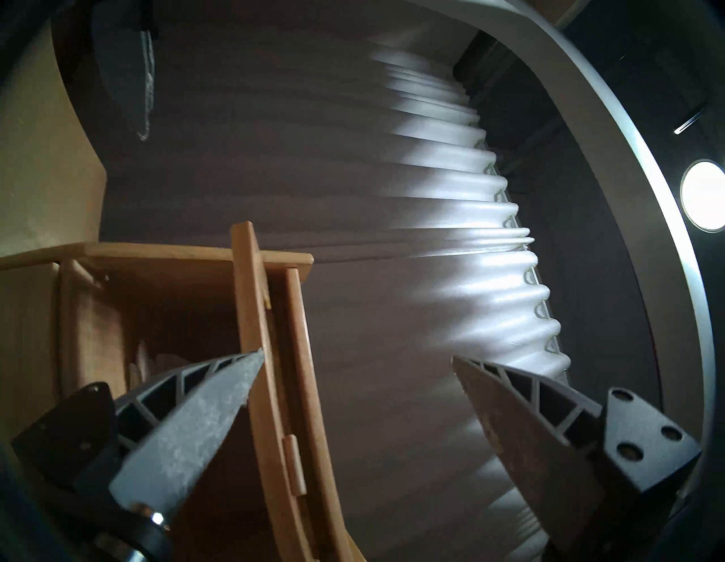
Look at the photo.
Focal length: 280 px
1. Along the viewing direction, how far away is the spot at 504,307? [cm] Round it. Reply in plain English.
The camera is separated from the spot at 504,307 by 156cm.
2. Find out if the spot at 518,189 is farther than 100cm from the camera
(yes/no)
yes
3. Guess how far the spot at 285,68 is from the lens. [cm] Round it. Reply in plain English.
The camera sees the spot at 285,68 at a depth of 145cm.
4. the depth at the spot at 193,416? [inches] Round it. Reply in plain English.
The z-distance from the camera to the spot at 193,416 is 3in.
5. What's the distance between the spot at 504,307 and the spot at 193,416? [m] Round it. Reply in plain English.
Between the spot at 504,307 and the spot at 193,416, the distance is 1.74m.
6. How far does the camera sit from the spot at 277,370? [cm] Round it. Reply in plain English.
The estimated depth of the spot at 277,370 from the camera is 27cm.
